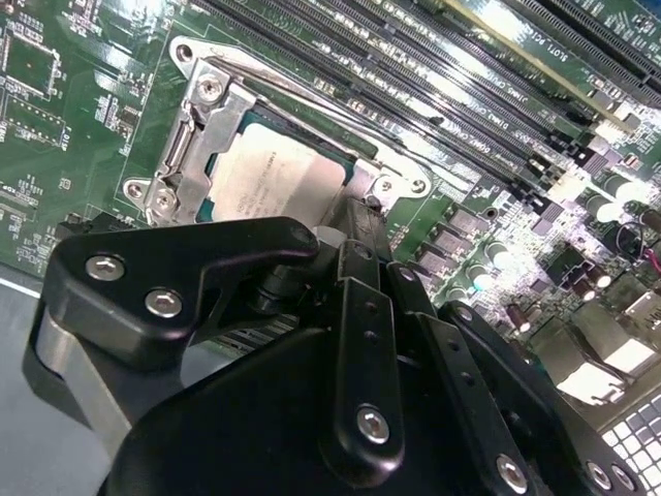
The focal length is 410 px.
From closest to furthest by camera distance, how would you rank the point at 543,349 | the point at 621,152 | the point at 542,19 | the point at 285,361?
the point at 285,361 → the point at 542,19 → the point at 621,152 → the point at 543,349

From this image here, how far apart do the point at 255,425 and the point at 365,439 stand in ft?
0.056

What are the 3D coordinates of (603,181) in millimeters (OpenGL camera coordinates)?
(105, 24, -155)

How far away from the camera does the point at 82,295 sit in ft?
0.217

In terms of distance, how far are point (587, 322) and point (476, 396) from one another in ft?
0.420

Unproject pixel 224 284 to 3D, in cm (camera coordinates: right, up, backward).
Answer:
(-2.4, -0.9, -9.4)

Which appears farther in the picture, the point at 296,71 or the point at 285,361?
the point at 296,71

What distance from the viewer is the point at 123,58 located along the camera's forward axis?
138 millimetres

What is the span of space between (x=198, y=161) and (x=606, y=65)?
142mm

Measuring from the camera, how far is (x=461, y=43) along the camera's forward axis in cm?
13.2

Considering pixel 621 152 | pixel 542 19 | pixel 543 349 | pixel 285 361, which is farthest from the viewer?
pixel 543 349

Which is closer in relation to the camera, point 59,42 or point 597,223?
point 59,42

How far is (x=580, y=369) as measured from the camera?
165mm

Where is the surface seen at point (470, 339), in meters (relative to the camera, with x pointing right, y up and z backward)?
(0.039, -0.026, -0.111)

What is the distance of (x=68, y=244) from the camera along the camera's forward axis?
7.2 centimetres

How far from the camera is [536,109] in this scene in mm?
141

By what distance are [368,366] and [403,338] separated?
0.105ft

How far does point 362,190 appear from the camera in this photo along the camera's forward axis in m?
0.154

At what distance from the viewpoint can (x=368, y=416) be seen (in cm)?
6.5

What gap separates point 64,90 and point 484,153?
15.3cm

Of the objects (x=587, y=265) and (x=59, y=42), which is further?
(x=587, y=265)

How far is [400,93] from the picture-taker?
14.0 centimetres
